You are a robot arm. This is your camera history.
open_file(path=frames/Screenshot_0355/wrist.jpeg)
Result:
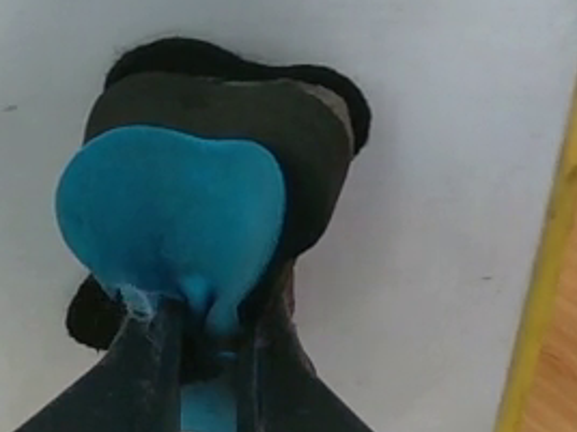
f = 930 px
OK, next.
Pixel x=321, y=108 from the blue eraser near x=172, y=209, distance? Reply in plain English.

The distance from pixel x=321, y=108 to the blue eraser near x=172, y=209 is 2.5 centimetres.

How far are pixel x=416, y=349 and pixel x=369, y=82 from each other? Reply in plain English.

The distance of pixel x=416, y=349 from pixel x=369, y=82 is about 7.6 centimetres.

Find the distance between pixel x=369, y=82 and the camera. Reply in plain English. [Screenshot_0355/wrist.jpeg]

The estimated depth of pixel x=369, y=82 from the camera is 13.9 centimetres.

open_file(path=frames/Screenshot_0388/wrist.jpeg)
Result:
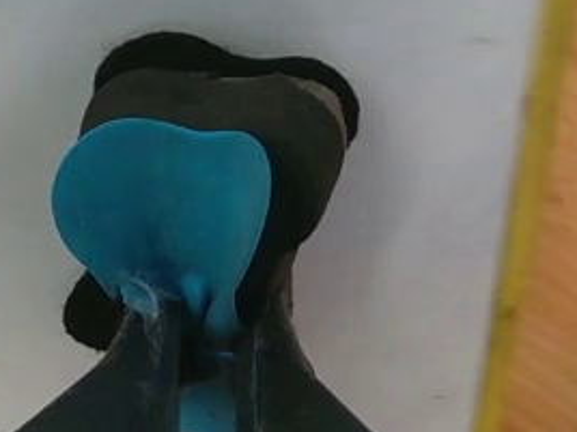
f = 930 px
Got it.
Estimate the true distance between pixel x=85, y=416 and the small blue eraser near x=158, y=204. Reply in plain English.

Measured in 3D, the distance from pixel x=85, y=416 to the small blue eraser near x=158, y=204 is 3.1 centimetres.

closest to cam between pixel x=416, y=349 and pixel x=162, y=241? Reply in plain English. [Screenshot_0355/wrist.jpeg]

Between pixel x=162, y=241 and pixel x=416, y=349, the nearer to the camera turns out to be pixel x=162, y=241.

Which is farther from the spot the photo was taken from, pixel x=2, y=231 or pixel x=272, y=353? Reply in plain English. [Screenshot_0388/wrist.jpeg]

Given pixel x=2, y=231 and pixel x=272, y=353, the farther one from the lens is pixel x=2, y=231.

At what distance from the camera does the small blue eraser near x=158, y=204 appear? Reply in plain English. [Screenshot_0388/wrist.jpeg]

From the lens, the small blue eraser near x=158, y=204 is about 11.4 centimetres away.

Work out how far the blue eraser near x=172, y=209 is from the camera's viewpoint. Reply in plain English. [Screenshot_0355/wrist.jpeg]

The blue eraser near x=172, y=209 is at a depth of 11.5 centimetres.

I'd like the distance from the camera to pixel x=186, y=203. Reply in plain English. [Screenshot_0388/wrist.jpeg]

Measured from the camera, pixel x=186, y=203 is 11.3 centimetres away.

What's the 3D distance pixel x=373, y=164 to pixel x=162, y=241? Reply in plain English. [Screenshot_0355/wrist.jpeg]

Pixel x=373, y=164 and pixel x=162, y=241 sit about 4.8 centimetres from each other.

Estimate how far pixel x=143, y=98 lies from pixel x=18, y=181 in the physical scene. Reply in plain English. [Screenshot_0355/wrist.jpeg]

As the crow flies, pixel x=18, y=181 to pixel x=143, y=98 is 3.2 centimetres.

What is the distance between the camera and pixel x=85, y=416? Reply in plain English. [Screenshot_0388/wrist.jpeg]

Seen from the camera, pixel x=85, y=416 lies at a depth of 9.2 centimetres.

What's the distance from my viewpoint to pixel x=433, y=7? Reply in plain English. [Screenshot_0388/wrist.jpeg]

Looking through the camera, pixel x=433, y=7 is about 14.4 centimetres away.

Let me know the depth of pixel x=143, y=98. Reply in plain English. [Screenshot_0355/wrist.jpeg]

The depth of pixel x=143, y=98 is 12.1 centimetres.

